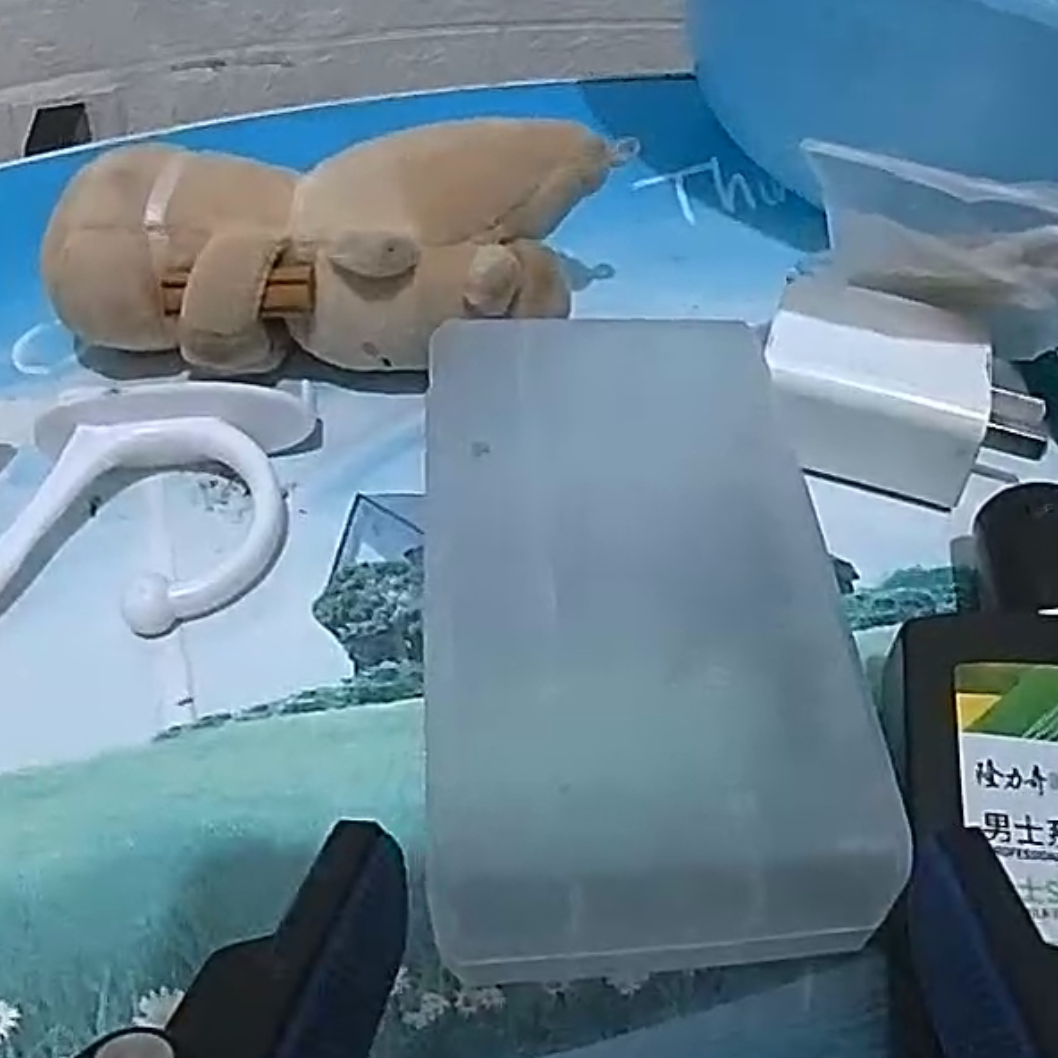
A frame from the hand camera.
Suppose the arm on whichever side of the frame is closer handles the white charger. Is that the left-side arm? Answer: no
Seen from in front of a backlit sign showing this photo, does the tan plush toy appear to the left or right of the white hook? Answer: right
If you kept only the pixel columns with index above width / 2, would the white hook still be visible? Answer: no
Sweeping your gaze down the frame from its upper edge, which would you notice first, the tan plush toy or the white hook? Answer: the tan plush toy
